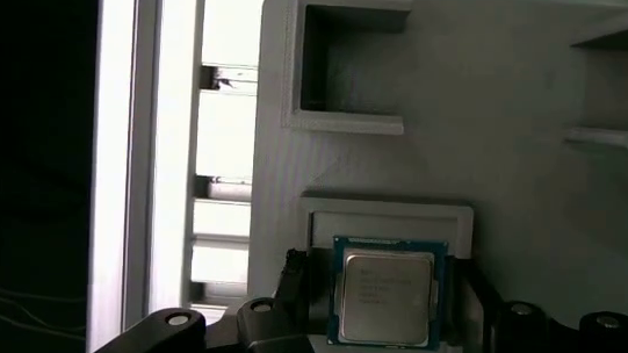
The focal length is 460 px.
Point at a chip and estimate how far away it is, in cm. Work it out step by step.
Pixel: (389, 280)
Opposite edges: (332, 289), (441, 296)
Apparent size = √((441 − 332)² + (296 − 289)²) = 109 px
Real size ≈ 3.6 cm
Distance from the camera = focal length × real size / apparent size = 460 × 3.6 / 109 = 15.2 cm
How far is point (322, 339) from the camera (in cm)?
15.3
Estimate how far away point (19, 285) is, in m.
1.024
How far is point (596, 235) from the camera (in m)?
0.164
